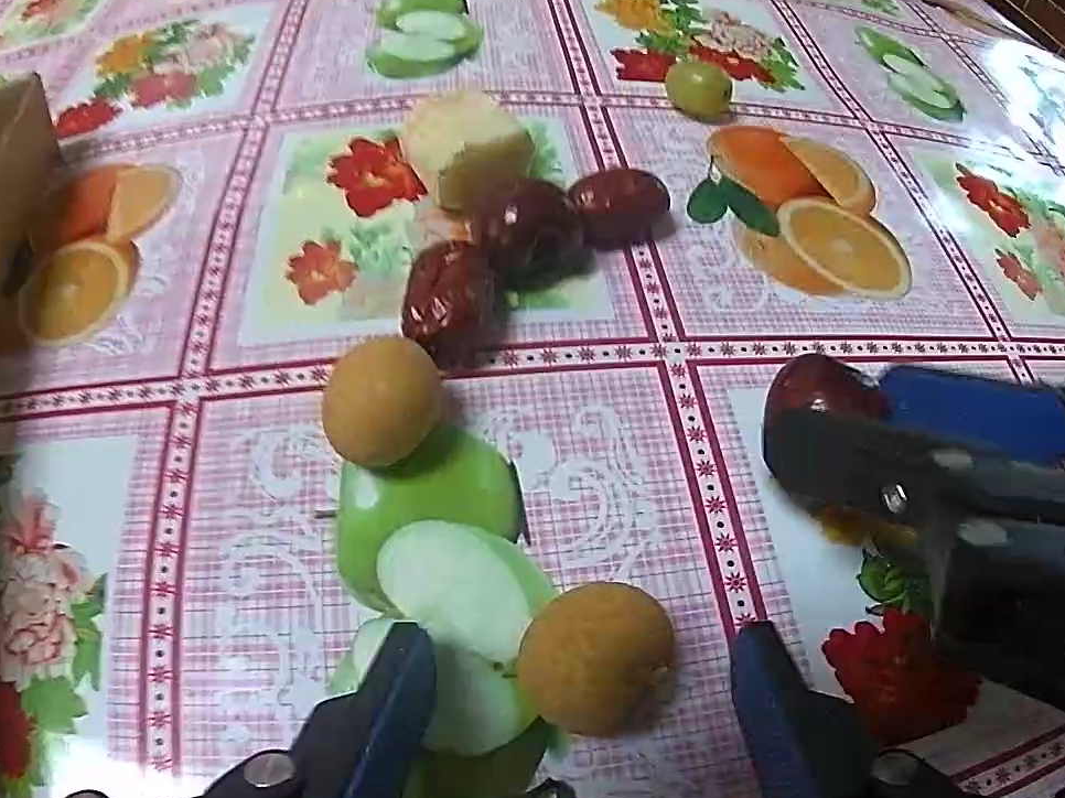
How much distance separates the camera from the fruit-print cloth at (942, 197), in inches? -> About 9.1 in from the camera.
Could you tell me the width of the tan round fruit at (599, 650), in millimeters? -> Looks like 24 mm.
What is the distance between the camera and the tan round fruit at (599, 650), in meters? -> That's 0.110 m.
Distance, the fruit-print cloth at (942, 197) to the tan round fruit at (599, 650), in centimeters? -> The distance is about 23.3 cm.
